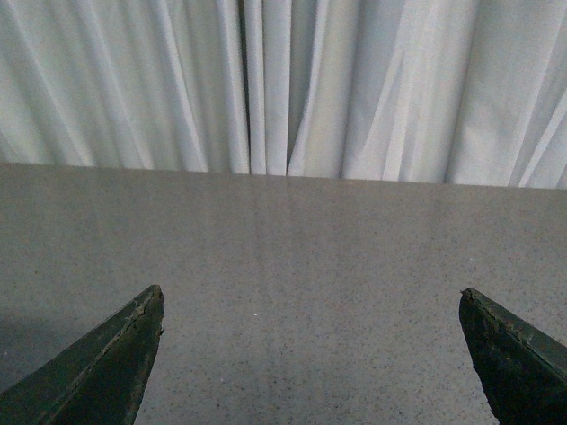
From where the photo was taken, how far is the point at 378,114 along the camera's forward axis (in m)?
0.564

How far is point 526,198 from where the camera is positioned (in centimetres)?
58.2

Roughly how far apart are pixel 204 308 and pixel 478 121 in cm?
48.7

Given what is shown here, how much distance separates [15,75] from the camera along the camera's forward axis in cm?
69.6

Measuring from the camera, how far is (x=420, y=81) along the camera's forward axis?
0.545 metres

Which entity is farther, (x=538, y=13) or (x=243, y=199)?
(x=243, y=199)

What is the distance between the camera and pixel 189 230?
536 millimetres

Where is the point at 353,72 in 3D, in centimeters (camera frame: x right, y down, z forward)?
(11.0, -22.0, 56.1)

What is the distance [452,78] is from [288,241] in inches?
14.07

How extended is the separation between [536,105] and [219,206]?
50.0 cm

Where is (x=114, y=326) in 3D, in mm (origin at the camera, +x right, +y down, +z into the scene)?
(-37, 25, 78)

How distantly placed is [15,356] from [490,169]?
0.686m

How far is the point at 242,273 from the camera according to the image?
0.447 metres

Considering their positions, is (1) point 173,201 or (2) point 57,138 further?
(2) point 57,138

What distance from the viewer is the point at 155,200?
618 millimetres

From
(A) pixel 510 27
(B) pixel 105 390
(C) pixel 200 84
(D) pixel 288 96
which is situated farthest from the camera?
(C) pixel 200 84

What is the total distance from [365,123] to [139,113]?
42.6 centimetres

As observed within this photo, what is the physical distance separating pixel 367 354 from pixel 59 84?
71.7 centimetres

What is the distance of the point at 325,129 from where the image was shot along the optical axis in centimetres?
63.1

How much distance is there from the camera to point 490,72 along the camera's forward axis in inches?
20.10

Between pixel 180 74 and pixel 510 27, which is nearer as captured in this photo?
pixel 510 27

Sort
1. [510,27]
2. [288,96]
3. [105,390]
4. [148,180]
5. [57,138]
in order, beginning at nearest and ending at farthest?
[105,390] < [510,27] < [288,96] < [148,180] < [57,138]

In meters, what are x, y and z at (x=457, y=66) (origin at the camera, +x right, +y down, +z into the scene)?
(0.263, -0.221, 0.540)
